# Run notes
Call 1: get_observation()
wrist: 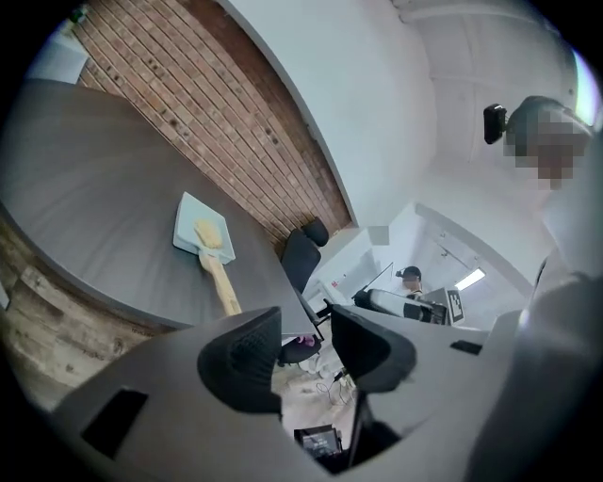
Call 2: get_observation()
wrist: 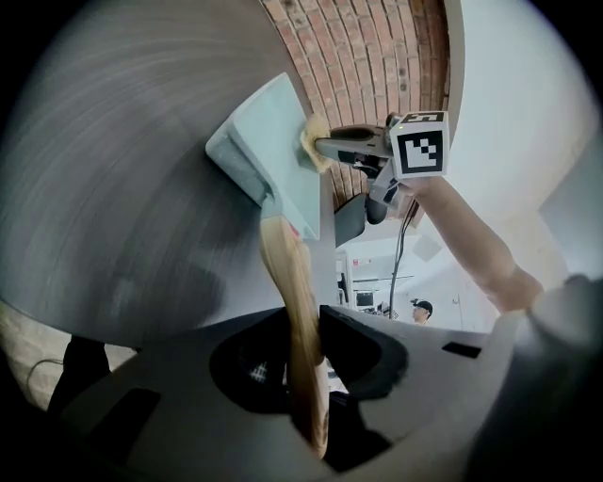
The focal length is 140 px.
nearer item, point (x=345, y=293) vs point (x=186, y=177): point (x=186, y=177)
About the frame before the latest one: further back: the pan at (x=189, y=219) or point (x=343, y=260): point (x=343, y=260)
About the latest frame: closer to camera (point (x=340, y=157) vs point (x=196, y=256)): point (x=196, y=256)
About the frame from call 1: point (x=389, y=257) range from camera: 8 ft
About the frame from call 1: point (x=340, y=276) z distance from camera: 5 ft
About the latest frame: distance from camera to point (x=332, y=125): 2 ft
